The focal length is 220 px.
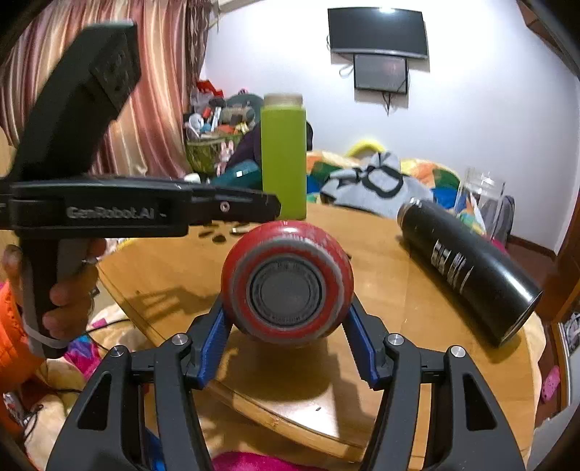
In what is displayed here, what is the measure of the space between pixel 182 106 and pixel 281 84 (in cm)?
96.0

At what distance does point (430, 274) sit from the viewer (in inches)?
8.27

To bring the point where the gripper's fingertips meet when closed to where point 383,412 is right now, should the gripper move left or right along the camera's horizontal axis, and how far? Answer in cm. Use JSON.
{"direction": "right", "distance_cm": 2.7}

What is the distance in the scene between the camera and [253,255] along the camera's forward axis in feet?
0.290

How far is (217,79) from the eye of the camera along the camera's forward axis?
5.914ft

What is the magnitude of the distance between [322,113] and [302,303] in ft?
6.156

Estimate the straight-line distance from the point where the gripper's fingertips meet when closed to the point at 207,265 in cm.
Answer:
13.9

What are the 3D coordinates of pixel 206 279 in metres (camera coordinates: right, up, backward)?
(-0.079, -0.039, -0.216)

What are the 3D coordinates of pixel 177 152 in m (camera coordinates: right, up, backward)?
(-0.956, 0.784, -1.721)

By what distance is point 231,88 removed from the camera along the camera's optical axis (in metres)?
1.810

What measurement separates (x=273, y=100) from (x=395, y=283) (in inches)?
10.27

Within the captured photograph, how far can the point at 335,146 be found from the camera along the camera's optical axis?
171.2cm

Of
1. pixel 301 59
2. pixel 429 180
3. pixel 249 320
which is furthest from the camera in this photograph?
pixel 301 59

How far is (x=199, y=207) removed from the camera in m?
0.089

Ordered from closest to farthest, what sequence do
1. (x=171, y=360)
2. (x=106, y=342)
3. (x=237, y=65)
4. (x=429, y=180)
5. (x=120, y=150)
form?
(x=171, y=360)
(x=106, y=342)
(x=429, y=180)
(x=120, y=150)
(x=237, y=65)

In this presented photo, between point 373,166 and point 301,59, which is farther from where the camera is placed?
point 301,59

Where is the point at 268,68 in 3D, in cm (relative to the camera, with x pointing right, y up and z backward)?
(-14.0, 152.4, -155.6)

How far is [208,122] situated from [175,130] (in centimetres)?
31.1

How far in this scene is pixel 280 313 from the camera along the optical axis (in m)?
0.091

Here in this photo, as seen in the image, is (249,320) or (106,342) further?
(106,342)

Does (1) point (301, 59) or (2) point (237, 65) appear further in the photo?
(2) point (237, 65)

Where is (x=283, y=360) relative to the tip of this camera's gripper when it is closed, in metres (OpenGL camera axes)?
(-0.002, -0.045, -0.008)

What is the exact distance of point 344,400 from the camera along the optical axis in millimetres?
108

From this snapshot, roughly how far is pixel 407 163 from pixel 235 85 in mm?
1801

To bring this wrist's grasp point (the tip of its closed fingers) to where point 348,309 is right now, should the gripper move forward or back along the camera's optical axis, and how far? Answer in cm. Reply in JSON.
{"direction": "back", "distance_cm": 3.5}

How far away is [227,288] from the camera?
91 mm

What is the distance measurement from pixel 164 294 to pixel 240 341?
0.326 ft
